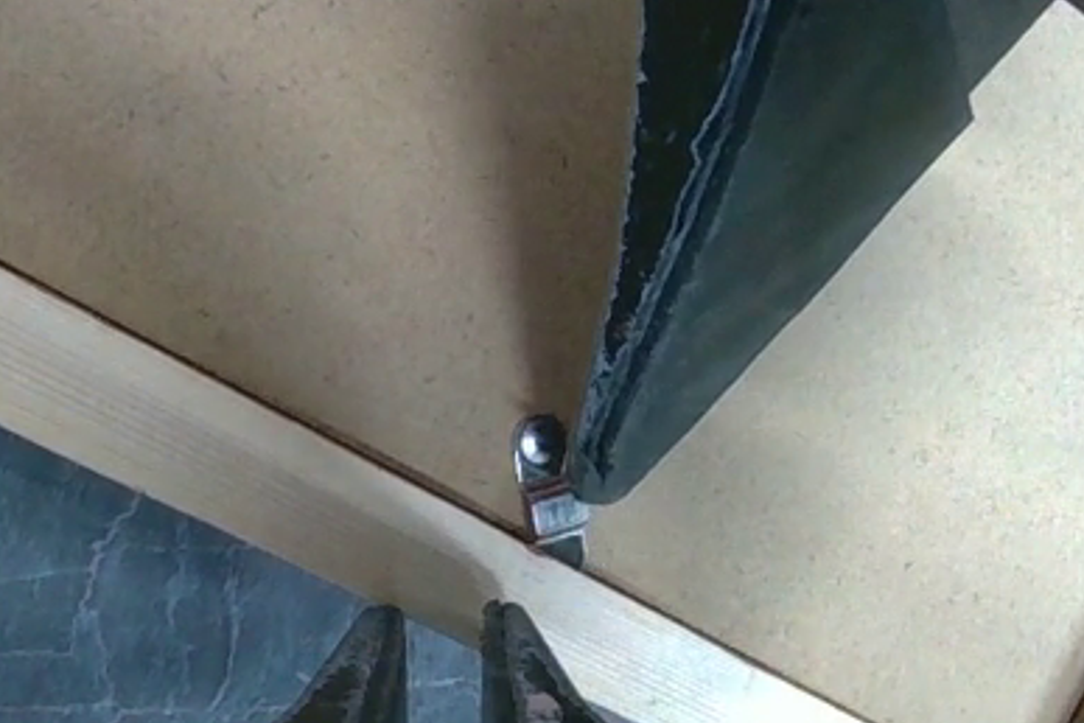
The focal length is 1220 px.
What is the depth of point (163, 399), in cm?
12.9
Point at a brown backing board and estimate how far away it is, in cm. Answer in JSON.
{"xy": [208, 46], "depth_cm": 13.2}
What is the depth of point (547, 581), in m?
0.153
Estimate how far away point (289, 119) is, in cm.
13.7
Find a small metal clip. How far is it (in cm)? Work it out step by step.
Location: (553, 508)
Endpoints: (533, 416), (570, 565)
Size in the image = √((570 - 533)² + (565 - 416)²) = 154 px
True size ≈ 2.1 cm
Distance from the camera = focal length · true size / size in the image = 1220 · 2.1 / 154 = 16.6 cm
